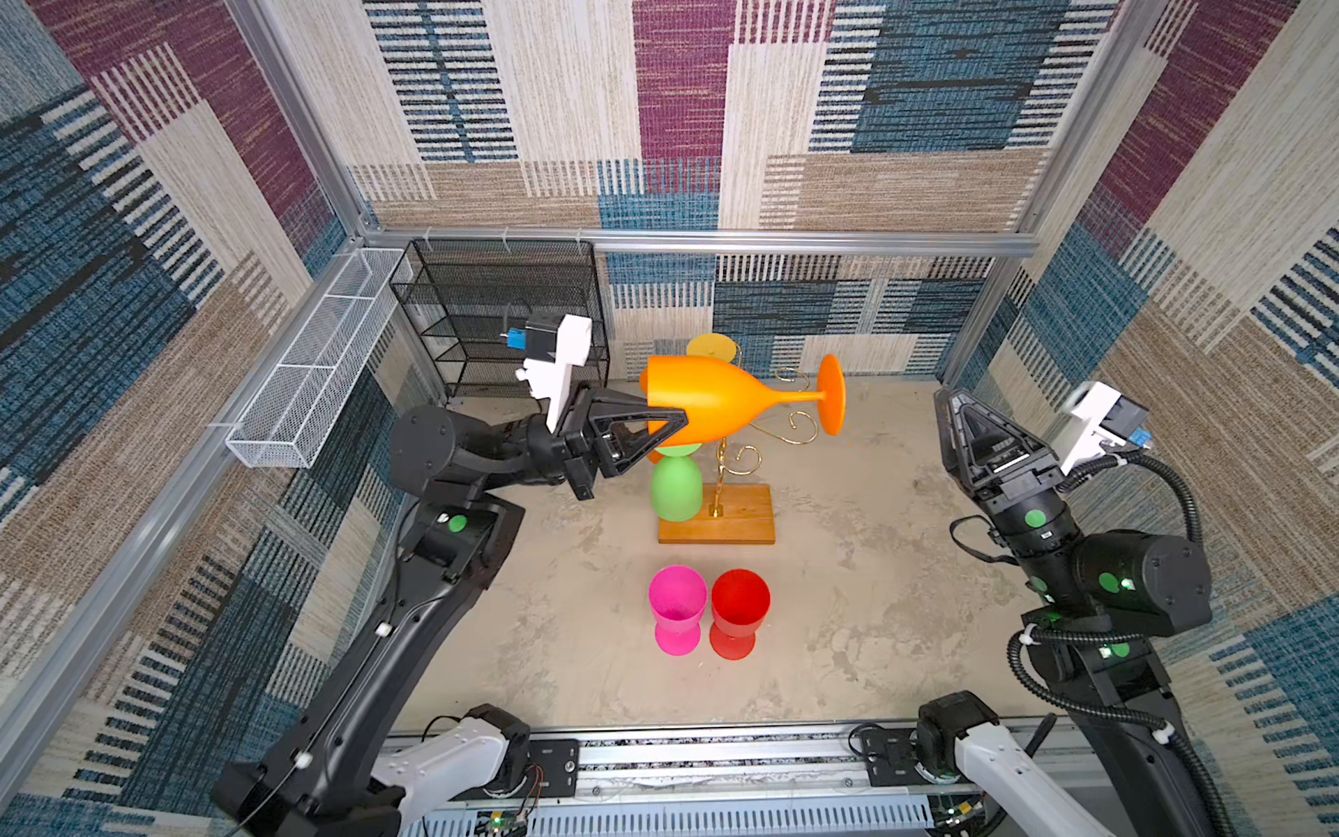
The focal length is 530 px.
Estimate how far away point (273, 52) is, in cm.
72.6
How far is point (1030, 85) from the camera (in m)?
0.804
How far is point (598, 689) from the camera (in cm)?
81.6
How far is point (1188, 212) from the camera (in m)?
0.678
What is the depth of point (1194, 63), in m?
0.667
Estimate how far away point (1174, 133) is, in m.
0.696
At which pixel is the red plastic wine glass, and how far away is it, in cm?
(740, 598), 78.0 cm
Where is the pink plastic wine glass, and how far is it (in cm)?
(678, 594), 81.6 cm
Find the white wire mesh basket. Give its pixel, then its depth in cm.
(286, 424), 71.3 cm
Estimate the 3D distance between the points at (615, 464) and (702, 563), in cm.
55.4
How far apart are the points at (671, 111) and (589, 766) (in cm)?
98.4
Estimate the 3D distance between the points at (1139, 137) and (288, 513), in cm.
134.0
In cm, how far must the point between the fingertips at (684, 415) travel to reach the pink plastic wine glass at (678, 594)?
45.1
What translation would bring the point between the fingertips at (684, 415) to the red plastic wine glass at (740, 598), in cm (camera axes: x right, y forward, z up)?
8.9, 32.9, -25.7
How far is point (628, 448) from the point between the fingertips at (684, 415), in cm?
6.0
